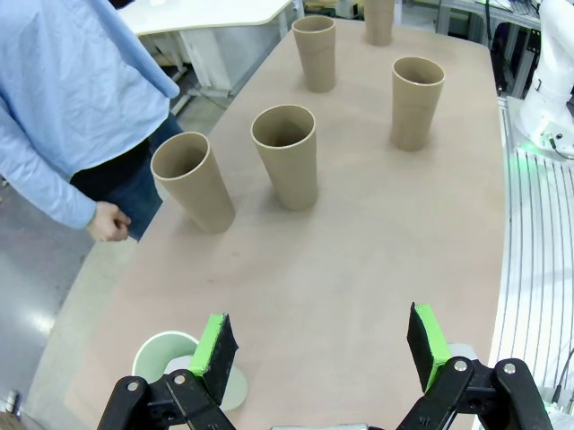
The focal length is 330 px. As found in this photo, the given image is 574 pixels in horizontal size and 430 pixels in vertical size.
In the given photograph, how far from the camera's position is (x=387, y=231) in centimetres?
49.5

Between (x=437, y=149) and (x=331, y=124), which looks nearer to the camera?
(x=437, y=149)

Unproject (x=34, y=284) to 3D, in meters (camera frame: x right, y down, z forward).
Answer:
(-1.672, 0.422, 1.664)

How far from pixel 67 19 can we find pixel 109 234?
0.47 metres

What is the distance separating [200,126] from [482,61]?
1778 millimetres

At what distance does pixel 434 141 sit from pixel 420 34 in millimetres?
475

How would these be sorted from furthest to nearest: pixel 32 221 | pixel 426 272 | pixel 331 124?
pixel 32 221
pixel 331 124
pixel 426 272

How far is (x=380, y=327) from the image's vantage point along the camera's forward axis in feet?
1.38

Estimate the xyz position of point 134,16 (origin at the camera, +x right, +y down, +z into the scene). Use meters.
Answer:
(-0.823, -1.096, 1.367)

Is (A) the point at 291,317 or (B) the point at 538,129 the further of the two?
(B) the point at 538,129

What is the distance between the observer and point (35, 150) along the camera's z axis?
19.73 inches

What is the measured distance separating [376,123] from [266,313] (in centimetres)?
42.6

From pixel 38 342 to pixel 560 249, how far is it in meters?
2.39

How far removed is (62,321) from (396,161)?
1.90 meters

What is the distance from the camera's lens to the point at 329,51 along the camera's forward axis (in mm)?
613

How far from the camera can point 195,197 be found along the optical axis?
0.44 metres

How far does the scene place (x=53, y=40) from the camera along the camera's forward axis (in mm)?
387

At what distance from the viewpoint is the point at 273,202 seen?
557 mm

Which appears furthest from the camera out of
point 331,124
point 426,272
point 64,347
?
point 64,347

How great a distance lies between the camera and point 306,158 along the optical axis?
1.410 ft

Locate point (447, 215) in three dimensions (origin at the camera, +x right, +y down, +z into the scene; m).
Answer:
(0.263, -0.009, 0.493)

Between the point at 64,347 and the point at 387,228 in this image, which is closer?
the point at 387,228

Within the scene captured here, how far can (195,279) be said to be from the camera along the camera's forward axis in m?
0.50
